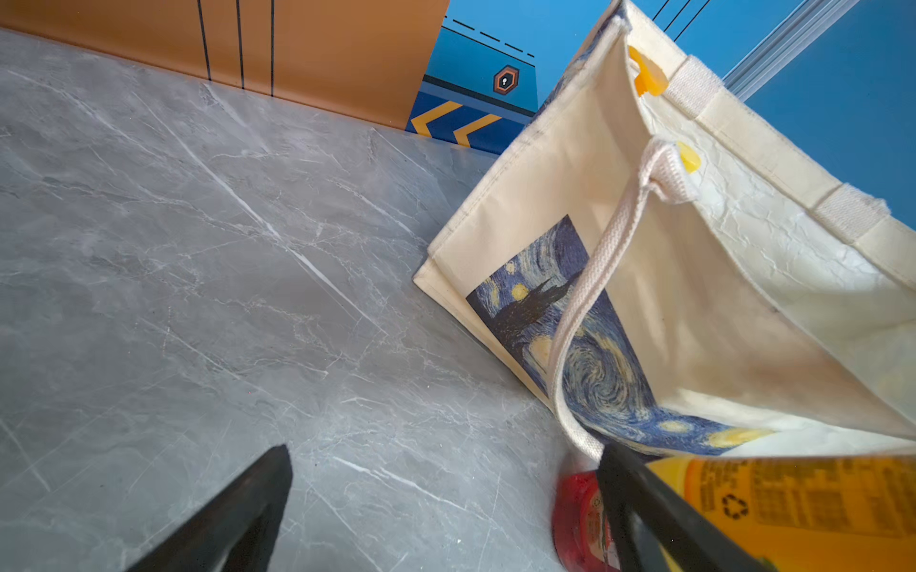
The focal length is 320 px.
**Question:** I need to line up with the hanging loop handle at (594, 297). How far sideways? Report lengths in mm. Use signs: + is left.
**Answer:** -86

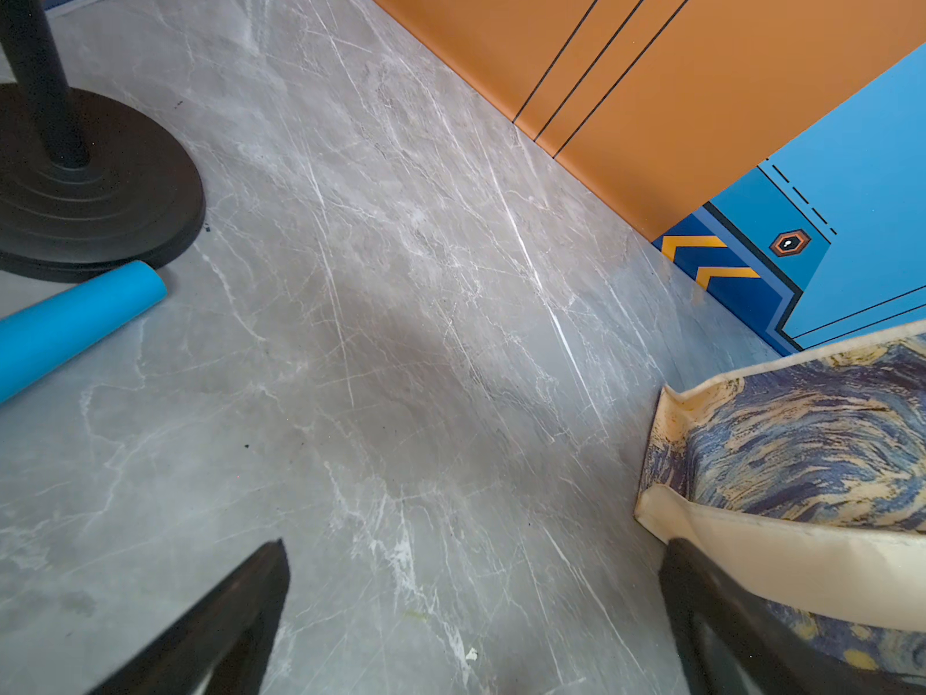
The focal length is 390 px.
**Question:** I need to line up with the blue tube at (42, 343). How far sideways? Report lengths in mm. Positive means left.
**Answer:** 192

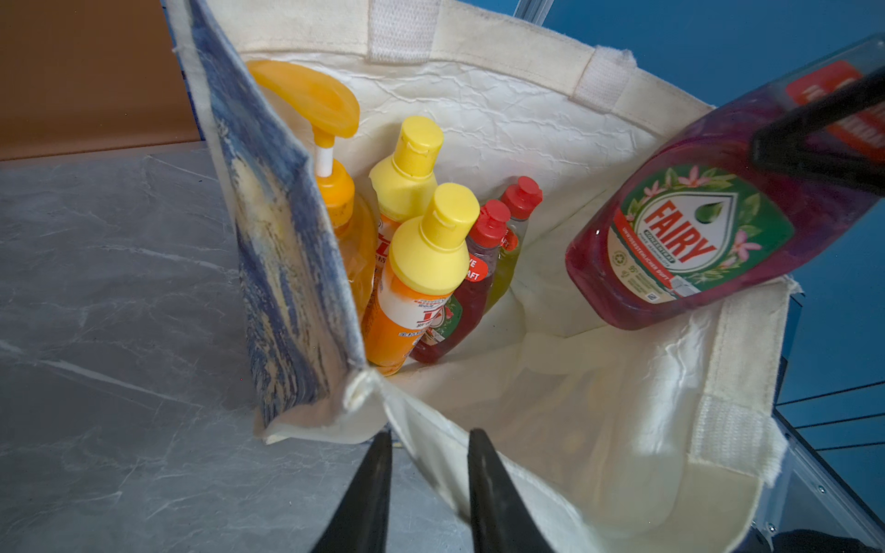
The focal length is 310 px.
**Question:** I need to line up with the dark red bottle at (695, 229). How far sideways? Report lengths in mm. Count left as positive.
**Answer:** -151

